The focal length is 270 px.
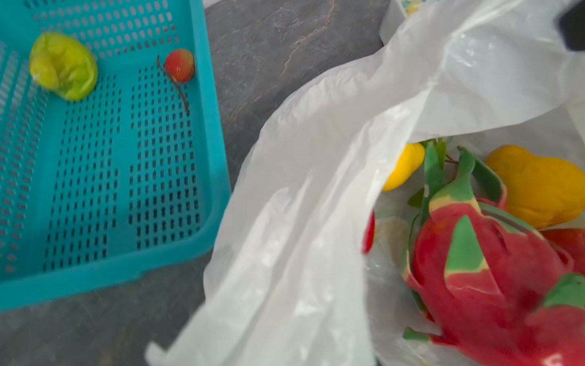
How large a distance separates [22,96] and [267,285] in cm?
41.8

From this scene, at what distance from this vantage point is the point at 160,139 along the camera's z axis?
0.326m

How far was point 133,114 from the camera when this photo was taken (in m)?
0.341

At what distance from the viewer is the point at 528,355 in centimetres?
14.3

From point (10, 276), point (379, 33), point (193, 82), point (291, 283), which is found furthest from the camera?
point (379, 33)

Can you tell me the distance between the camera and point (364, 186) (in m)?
0.071

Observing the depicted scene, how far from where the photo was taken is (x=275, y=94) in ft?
1.181

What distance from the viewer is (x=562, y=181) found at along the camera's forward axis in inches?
8.88

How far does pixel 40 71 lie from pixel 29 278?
0.243 m

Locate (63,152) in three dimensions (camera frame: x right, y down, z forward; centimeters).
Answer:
(-28.5, -3.5, 31.3)

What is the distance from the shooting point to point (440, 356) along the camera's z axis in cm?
20.7

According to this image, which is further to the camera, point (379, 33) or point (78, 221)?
point (379, 33)

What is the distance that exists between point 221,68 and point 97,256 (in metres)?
0.270

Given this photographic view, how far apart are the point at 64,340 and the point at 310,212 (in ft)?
0.990

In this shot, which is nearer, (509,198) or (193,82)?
(509,198)

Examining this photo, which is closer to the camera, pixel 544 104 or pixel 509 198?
pixel 544 104

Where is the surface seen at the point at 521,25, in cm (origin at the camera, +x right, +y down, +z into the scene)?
(10.1, -6.5, 13.8)

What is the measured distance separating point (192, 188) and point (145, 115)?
126 millimetres

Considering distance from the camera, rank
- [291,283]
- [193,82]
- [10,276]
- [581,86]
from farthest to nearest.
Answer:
1. [193,82]
2. [10,276]
3. [581,86]
4. [291,283]

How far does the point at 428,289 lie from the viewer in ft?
0.614

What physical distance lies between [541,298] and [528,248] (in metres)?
0.028

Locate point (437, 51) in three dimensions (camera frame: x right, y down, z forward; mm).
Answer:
(55, -47, 116)

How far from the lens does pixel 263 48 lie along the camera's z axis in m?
0.398
